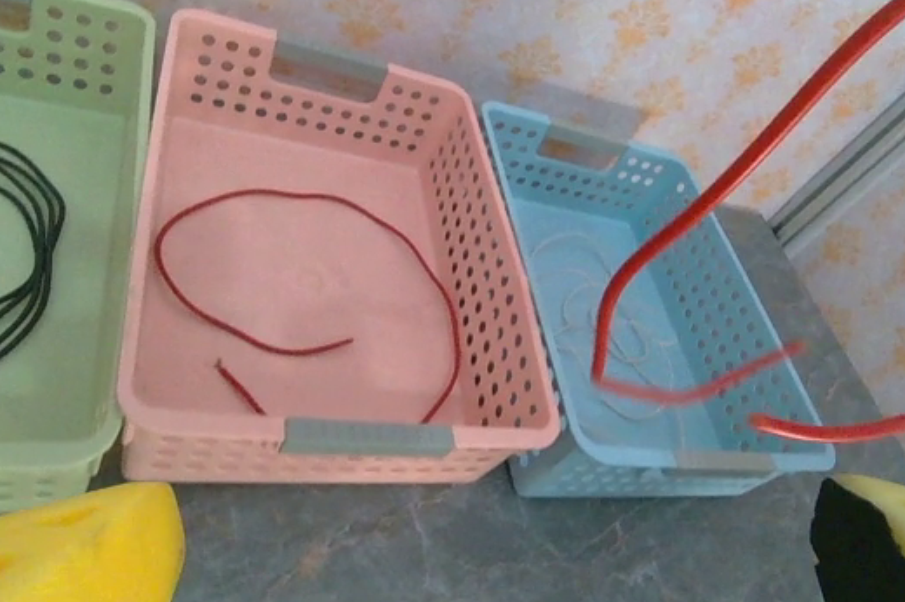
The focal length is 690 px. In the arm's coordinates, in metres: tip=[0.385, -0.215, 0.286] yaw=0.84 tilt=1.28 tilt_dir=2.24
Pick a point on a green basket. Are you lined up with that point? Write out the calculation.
Green basket: pixel (39, 46)
Where the gripper would land if it went straight down: below the image
Error right in the image ≈ -0.193 m
Error up in the image ≈ 0.338 m
Image right, in the arm's axes = (cos(yaw), sin(yaw)) = (cos(0.84), sin(0.84)) = (0.667, 0.745)
Image up, in the arm's axes = (-sin(yaw), cos(yaw)) = (-0.745, 0.667)
Move = error right × image right + error up × image up = -0.193 × (0.667, 0.745) + 0.338 × (-0.745, 0.667) = (-0.381, 0.082) m
Goal = tip + move = (0.385, -0.215) + (-0.381, 0.082) = (0.004, -0.133) m
Distance to move = √((-0.381)² + 0.082²) = 0.390 m
Lined up (within 0.02 m)? 0.390 ≥ 0.02, so no
